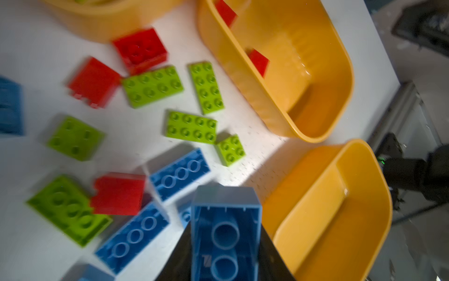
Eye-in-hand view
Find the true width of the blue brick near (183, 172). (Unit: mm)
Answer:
~30 mm
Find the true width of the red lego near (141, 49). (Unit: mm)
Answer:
~46 mm
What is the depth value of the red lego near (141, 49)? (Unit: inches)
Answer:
~6.9 in
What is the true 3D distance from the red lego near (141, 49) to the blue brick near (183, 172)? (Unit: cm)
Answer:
~13.8 cm
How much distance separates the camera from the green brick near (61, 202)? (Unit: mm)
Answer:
~148 mm
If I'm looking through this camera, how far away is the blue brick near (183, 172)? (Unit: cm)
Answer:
~18.5 cm
